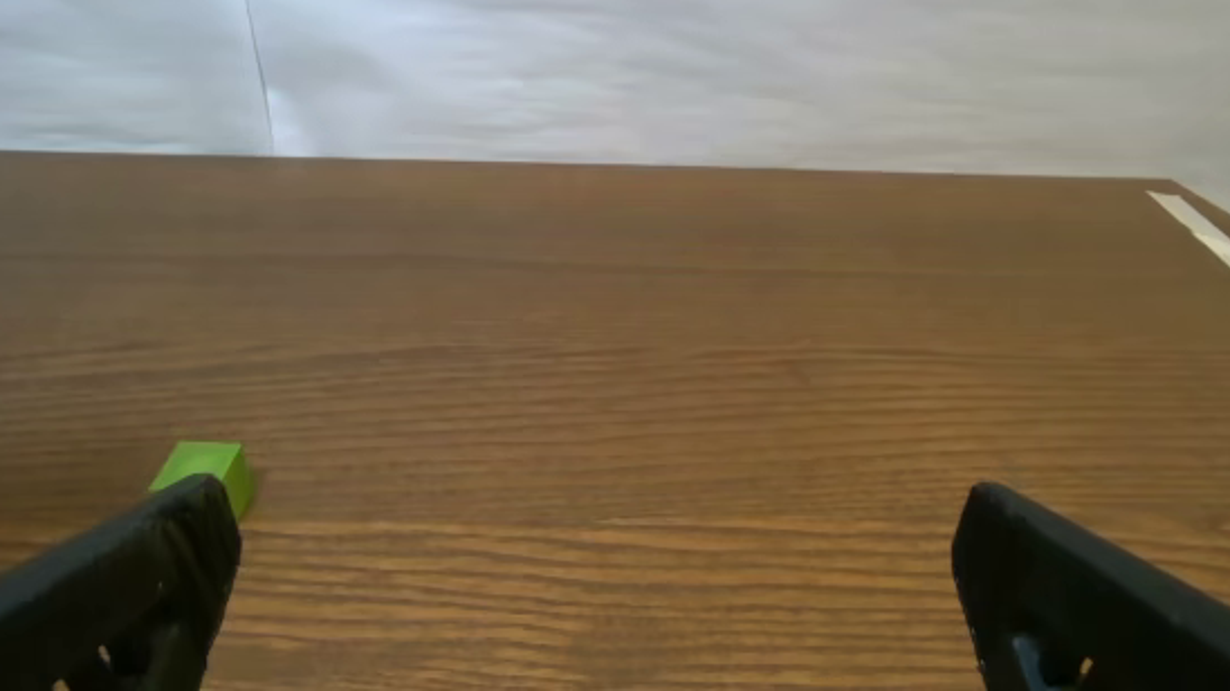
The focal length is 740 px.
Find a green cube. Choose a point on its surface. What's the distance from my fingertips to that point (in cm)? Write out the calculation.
Where the fingertips would meet: at (593, 520), depth ≈ 9.9 cm
Green cube: at (198, 456), depth ≈ 30.4 cm
Ahead = object depth − fingertip depth = 30.4 − 9.9 = 20.5 cm
Right of the fingertips ≈ -16.4 cm
Down from the fingertips ≈ 3.7 cm
Total distance = √(ahead² + right² + down²) = √(20.5² + (-16.4)² + 3.7²) = 26.5 cm
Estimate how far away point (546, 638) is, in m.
0.267
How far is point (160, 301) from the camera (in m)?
0.441
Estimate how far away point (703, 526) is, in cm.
31.5
